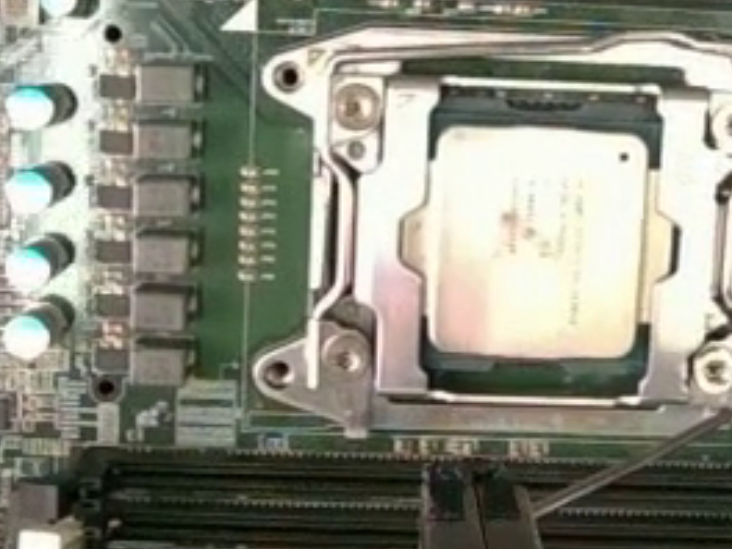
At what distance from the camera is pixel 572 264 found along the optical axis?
20.3cm

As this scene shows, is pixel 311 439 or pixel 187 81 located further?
pixel 311 439

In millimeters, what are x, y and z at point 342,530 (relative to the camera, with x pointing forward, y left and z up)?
(218, 4, -49)

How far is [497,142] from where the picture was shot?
0.198m

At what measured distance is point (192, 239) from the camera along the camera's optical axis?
206 mm

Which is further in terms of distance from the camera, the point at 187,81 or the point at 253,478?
the point at 253,478

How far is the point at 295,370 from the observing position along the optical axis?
0.700ft

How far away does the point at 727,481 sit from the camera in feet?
0.707

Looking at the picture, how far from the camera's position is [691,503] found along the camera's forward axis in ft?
0.710

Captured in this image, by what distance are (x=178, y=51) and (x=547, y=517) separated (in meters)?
0.113

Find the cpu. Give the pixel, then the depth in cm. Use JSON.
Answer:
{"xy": [539, 245], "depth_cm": 20.2}

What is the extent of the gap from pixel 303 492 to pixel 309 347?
28mm

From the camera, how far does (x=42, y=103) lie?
196mm

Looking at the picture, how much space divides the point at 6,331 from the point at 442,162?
0.279 ft

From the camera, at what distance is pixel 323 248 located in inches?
8.11

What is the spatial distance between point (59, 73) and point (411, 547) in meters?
0.112

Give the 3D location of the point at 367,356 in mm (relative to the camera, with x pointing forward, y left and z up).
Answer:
(207, 0, -15)
